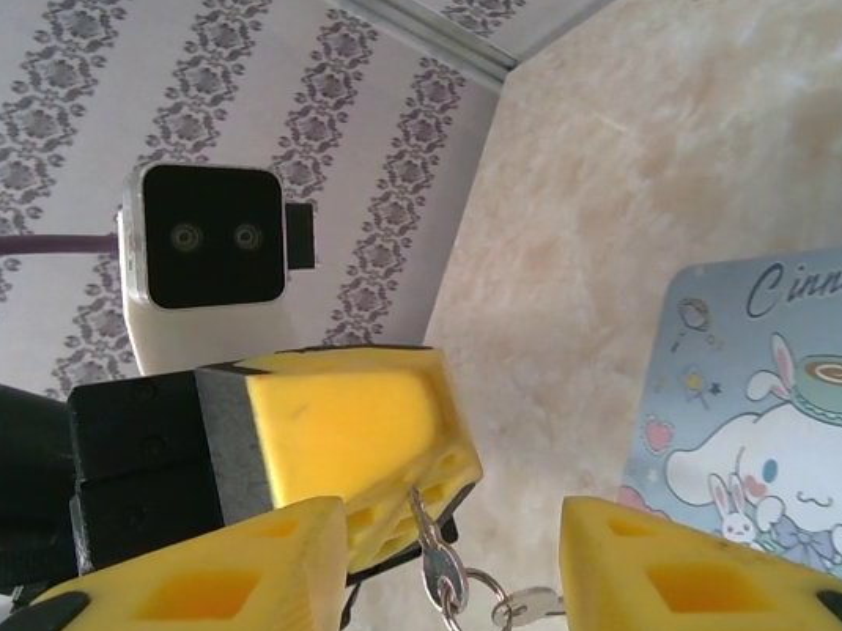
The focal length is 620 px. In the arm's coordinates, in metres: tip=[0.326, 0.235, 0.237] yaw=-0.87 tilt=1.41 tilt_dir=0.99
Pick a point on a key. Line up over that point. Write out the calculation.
Key: at (427, 540)
Going straight down, the gripper lands: right of the picture
Error right in the picture ≈ -0.032 m
Error up in the picture ≈ 0.012 m
Picture right, in the arm's axes = (cos(yaw), sin(yaw)) = (cos(-0.87), sin(-0.87)) = (0.645, -0.764)
Picture up, in the arm's axes = (-sin(yaw), cos(yaw)) = (0.764, 0.645)
Move = error right × picture right + error up × picture up = -0.032 × (0.645, -0.764) + 0.012 × (0.764, 0.645) = (-0.011, 0.032) m
New position = tip + move = (0.326, 0.235) + (-0.011, 0.032) = (0.315, 0.267) m
Length of the move = √((-0.011)² + 0.032²) = 0.034 m
Lined up already (within 0.02 m)? 0.034 ≥ 0.02, so no
